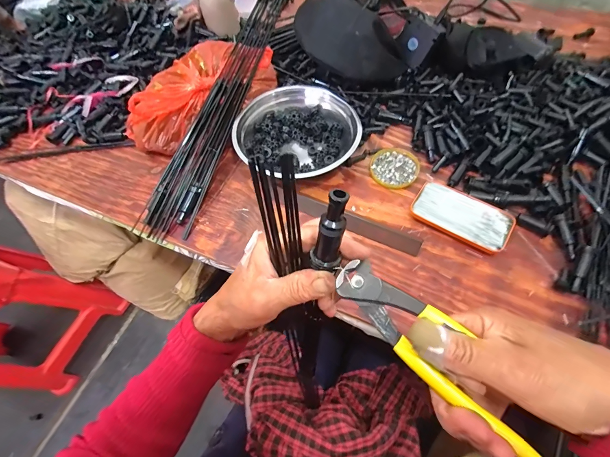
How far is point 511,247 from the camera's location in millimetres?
466

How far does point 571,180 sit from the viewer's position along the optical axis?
504mm

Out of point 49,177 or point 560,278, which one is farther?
point 49,177

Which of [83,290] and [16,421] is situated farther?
[16,421]

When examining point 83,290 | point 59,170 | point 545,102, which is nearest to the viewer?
point 545,102

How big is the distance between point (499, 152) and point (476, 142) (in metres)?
0.041

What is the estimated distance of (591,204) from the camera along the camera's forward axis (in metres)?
0.482

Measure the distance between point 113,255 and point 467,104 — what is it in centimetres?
99.1

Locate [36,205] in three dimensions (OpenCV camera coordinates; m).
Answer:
(-0.725, -0.063, 0.833)

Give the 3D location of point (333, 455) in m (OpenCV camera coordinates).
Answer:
(0.037, 0.294, 0.400)

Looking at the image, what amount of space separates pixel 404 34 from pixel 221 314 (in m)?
0.635

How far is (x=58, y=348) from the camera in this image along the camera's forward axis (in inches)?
41.37

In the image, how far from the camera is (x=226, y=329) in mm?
268

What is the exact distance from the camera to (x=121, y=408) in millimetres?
296

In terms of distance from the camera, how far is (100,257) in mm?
920

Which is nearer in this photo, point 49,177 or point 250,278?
point 250,278

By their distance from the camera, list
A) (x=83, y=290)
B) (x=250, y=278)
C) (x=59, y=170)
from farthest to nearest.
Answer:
(x=83, y=290), (x=59, y=170), (x=250, y=278)

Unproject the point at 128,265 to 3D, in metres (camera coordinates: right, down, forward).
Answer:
(-0.563, 0.119, 0.984)

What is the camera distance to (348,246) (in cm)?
23.3

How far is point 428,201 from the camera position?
49.8 centimetres

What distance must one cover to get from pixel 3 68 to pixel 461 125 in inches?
43.56

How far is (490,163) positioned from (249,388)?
54.9 centimetres

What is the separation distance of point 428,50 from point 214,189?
1.612 ft
